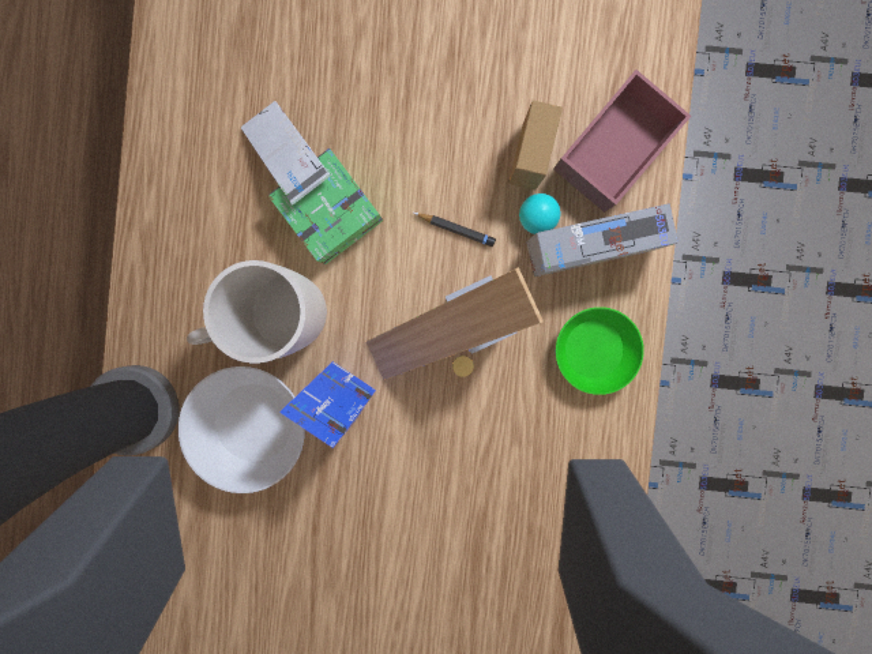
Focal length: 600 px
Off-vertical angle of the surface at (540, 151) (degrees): 90
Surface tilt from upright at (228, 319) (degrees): 1
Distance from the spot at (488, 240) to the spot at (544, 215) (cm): 6.2
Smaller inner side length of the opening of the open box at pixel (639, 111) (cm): 6.1
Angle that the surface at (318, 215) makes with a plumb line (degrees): 90
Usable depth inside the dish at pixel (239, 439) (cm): 3.8
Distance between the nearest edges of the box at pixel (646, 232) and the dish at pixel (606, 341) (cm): 4.2
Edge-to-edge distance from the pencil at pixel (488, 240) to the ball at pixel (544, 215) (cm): 3.0
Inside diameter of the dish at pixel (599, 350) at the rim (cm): 8.3
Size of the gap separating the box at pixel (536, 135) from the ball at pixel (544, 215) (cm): 0.7
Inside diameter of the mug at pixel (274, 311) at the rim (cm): 7.8
